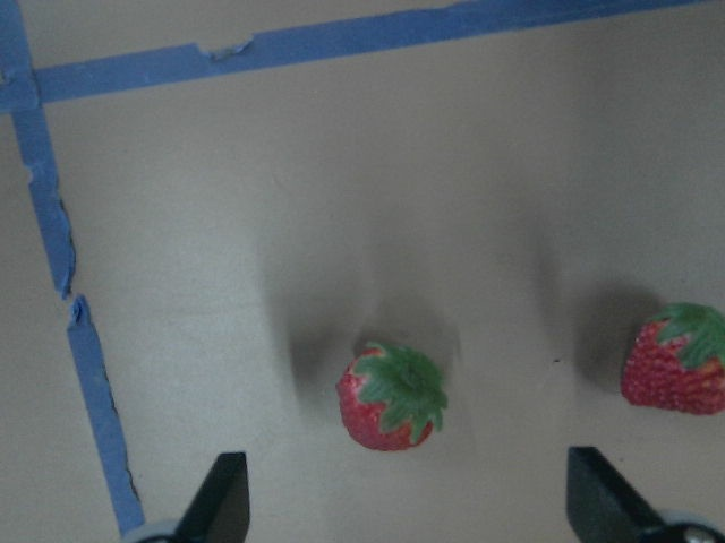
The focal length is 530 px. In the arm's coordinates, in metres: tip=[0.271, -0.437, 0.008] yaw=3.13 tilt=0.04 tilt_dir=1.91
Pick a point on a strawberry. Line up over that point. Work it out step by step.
Strawberry: pixel (393, 401)
Going straight down, the gripper lands at: (399, 434)
Offset right in the picture ≈ -0.003 m
Offset up in the picture ≈ 0.023 m
Picture right, in the arm's axes = (cos(yaw), sin(yaw)) = (cos(3.13), sin(3.13)) = (-1.000, 0.012)
Picture up, in the arm's axes = (-sin(yaw), cos(yaw)) = (-0.012, -1.000)
Move = offset right × picture right + offset up × picture up = -0.003 × (-1.000, 0.012) + 0.023 × (-0.012, -1.000) = (0.003, -0.023) m
Target = tip + move = (0.271, -0.437) + (0.003, -0.023) = (0.274, -0.460) m
Distance to move = √(0.003² + (-0.023)²) = 0.023 m
Already lined up (within 0.02 m)? 0.023 ≥ 0.02, so no
